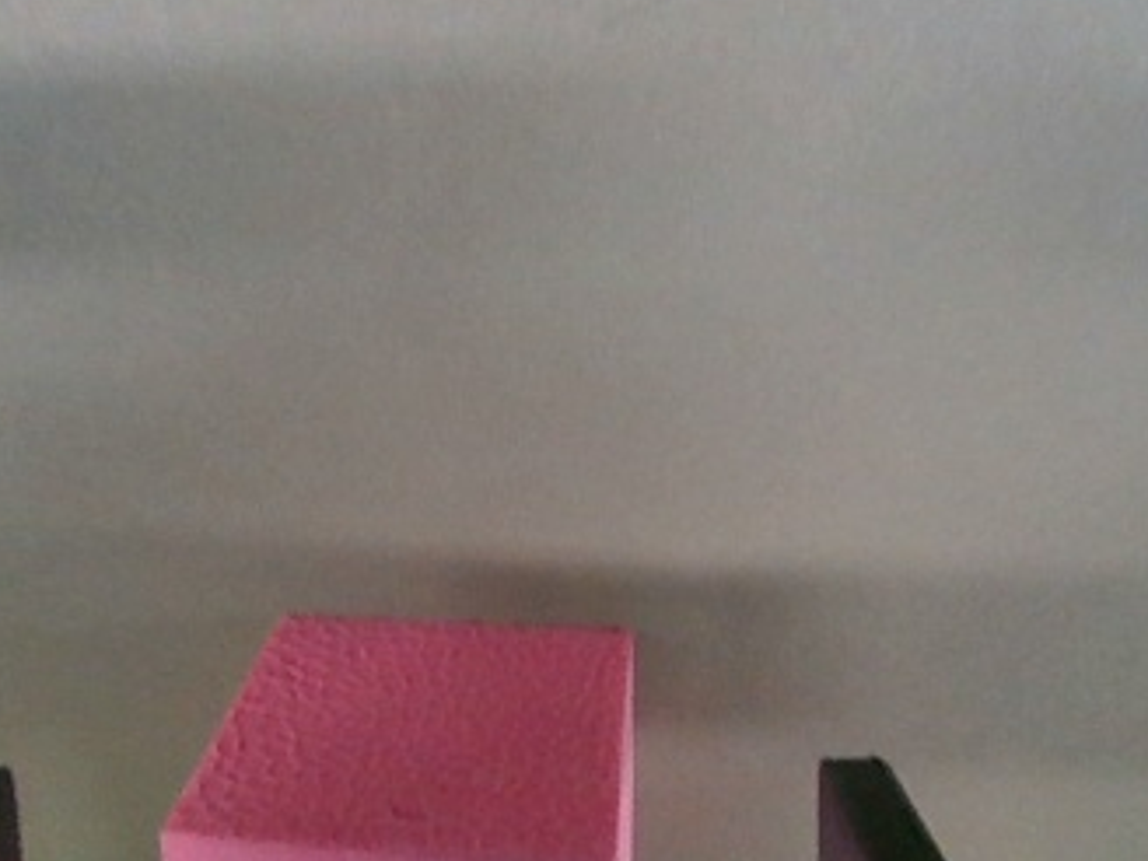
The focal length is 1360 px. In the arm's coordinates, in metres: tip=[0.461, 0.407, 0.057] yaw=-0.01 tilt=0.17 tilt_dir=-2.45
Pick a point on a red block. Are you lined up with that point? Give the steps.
Red block: pixel (418, 789)
Spot straight below the gripper: (491, 561)
Error right in the picture ≈ -0.004 m
Error up in the picture ≈ -0.011 m
Picture right, in the arm's axes = (cos(yaw), sin(yaw)) = (cos(-0.01), sin(-0.01)) = (1.000, -0.010)
Picture up, in the arm's axes = (-sin(yaw), cos(yaw)) = (0.010, 1.000)
Move = error right * picture right + error up * picture up = -0.004 * (1.000, -0.010) + (-0.011) * (0.010, 1.000) = (-0.004, -0.011) m
New position = tip + move = (0.461, 0.407) + (-0.004, -0.011) = (0.457, 0.396) m
Length of the move = sqrt((-0.004)^2 + (-0.011)^2) = 0.012 m
Lined up (within 0.02 m)? 0.012 < 0.02, so yes
